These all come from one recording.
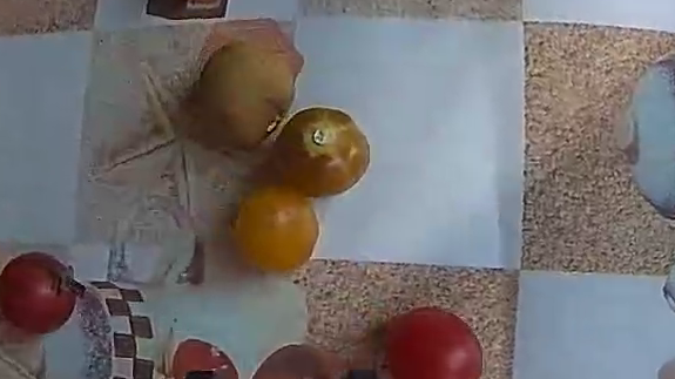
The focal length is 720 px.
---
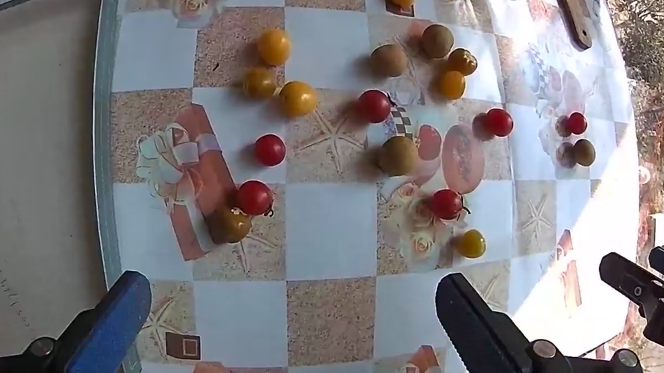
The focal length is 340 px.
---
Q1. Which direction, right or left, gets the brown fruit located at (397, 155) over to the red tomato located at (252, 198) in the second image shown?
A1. left

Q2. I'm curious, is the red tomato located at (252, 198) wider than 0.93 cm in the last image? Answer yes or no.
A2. yes

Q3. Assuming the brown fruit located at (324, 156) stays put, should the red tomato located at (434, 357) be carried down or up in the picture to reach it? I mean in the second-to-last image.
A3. up

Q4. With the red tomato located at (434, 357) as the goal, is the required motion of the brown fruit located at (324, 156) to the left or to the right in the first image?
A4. right

